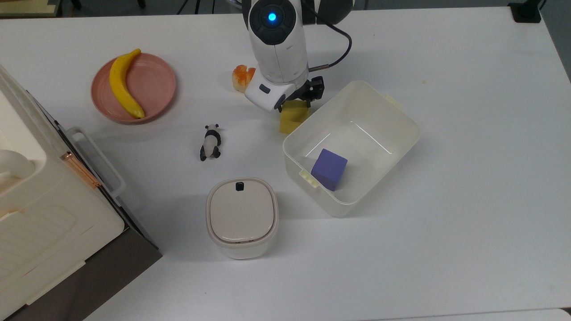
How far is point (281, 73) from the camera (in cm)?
66.7
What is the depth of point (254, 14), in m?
0.58
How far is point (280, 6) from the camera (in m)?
0.58
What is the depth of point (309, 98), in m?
0.86
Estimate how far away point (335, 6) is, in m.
0.63
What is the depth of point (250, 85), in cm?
72.1
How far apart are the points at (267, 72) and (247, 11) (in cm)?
10.2
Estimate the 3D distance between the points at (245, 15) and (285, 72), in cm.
11.2
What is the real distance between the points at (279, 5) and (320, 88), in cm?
26.4
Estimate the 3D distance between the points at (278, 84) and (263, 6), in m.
0.15
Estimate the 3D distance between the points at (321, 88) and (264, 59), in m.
0.23
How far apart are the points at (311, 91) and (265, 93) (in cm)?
18.6
